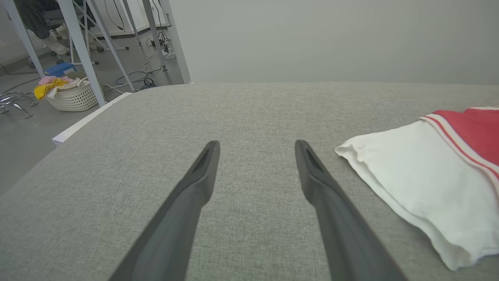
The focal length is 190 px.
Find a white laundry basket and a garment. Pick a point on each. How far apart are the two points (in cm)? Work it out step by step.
White laundry basket: at (75, 98), depth ≈ 102.2 cm
Garment: at (42, 89), depth ≈ 96.4 cm
Difference across the image ≈ 15.2 cm
Depth difference = 102.2 - 96.4 = 5.8 cm
Straight-line distance = √(difference across the image² + depth difference²) = √(15.2² + 5.8²) = 16.3 cm
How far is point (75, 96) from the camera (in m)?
1.01
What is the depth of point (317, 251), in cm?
13.2
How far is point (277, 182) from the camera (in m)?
0.18
